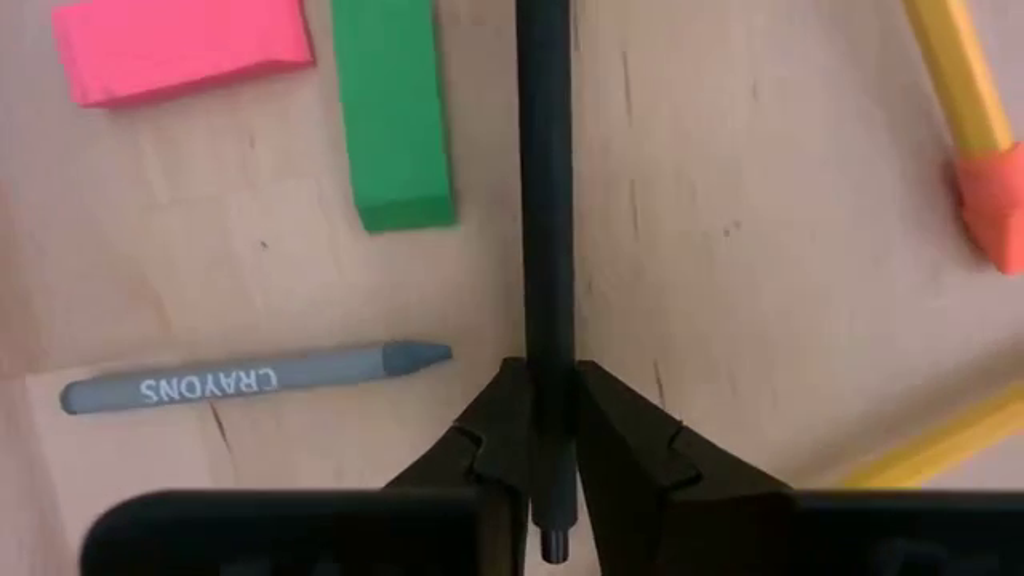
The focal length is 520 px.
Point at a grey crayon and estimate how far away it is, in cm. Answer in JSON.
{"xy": [242, 380], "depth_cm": 11.3}
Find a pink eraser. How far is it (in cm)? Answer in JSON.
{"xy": [181, 47], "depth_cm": 10.4}
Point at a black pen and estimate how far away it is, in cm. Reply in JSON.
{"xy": [544, 192], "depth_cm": 9.5}
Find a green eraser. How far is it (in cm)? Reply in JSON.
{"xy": [392, 112], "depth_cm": 10.4}
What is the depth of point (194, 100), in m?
0.111
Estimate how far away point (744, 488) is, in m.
0.058
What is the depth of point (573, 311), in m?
0.102
